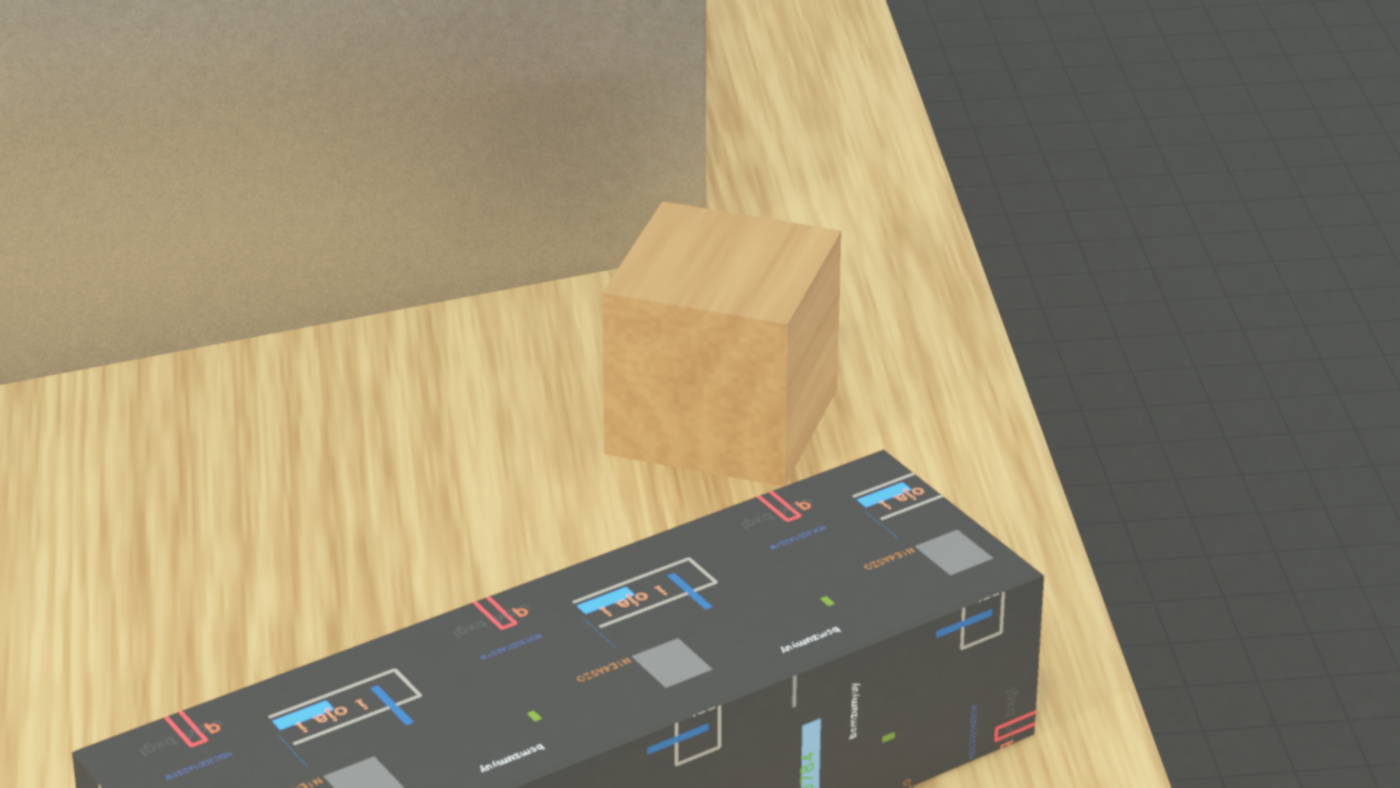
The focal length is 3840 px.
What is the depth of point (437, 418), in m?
0.840
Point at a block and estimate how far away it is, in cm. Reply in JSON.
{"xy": [721, 342], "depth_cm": 80.4}
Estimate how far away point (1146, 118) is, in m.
2.665
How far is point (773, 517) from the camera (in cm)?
73.9
